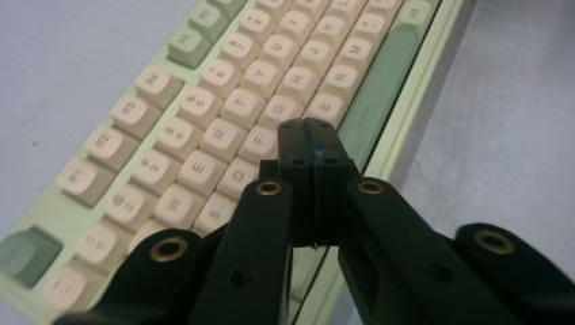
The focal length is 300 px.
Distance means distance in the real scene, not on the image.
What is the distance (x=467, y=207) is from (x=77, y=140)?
0.744 feet

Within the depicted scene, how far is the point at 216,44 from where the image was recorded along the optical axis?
162 millimetres

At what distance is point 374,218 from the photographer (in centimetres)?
6.6

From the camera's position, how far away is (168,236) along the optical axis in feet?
0.212

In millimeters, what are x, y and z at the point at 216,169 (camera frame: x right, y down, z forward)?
(-32, 3, 132)

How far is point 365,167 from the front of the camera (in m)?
0.135

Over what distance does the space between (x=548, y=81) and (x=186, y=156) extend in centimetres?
19.7

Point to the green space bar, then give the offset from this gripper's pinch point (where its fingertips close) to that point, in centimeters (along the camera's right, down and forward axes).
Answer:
[376,95], offset (3.7, -2.7, 3.1)

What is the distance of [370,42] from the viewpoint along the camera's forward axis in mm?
154

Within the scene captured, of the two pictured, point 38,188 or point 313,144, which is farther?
point 38,188

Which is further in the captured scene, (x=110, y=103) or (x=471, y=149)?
(x=110, y=103)

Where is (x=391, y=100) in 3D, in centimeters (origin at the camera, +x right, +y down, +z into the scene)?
(4.9, -3.0, 14.1)

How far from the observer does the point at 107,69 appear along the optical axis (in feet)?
0.680

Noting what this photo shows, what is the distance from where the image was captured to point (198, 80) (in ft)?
0.503

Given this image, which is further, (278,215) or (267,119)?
(267,119)

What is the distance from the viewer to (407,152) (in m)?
0.155

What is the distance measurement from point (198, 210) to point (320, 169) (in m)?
0.068
